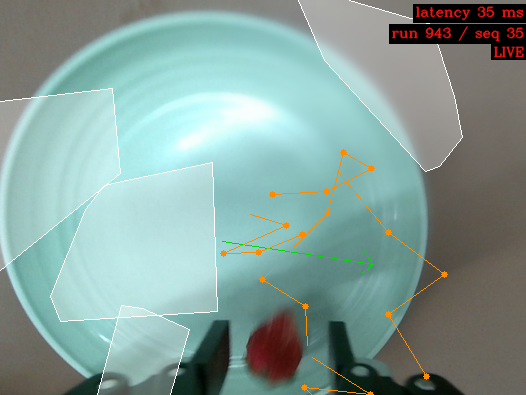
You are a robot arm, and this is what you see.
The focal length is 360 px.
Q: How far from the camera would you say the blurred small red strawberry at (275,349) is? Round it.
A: 0.18m
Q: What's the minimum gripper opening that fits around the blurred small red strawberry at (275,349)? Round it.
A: 0.03m
